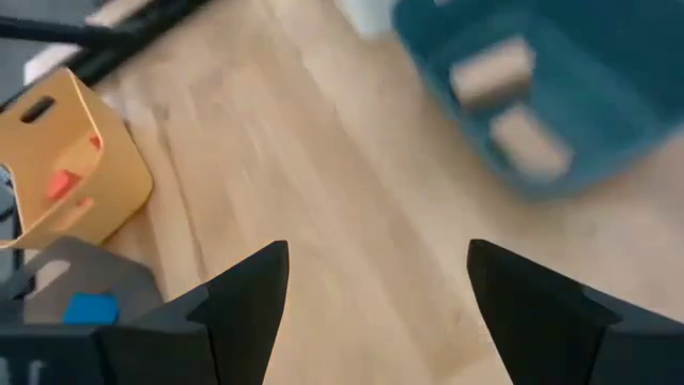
If the gripper visits the orange block located at (65,180) and then comes home, is the outward part of the trip rightward as seen from the wrist camera?
No

For someone behind the camera facing the same way, is the teal bin located at (604,97) on their right-hand side?
Yes

If this photo were printed on thin paper and viewed from the front, which side would the teal bin located at (604,97) be on, right or left?
Right

In the camera's view, which direction should the gripper travel to reach the orange block located at (65,180), right or left?
Left

